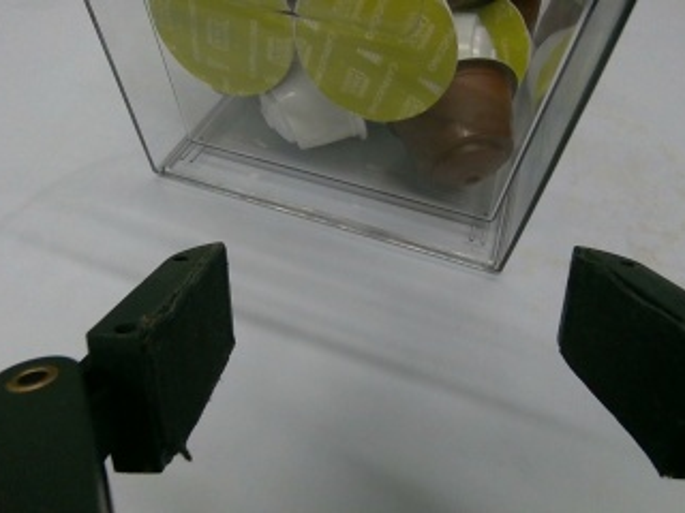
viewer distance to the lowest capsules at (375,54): 0.150 metres
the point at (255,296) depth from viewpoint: 0.175 metres
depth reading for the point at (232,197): 0.205 metres
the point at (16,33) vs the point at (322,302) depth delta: 0.108 metres
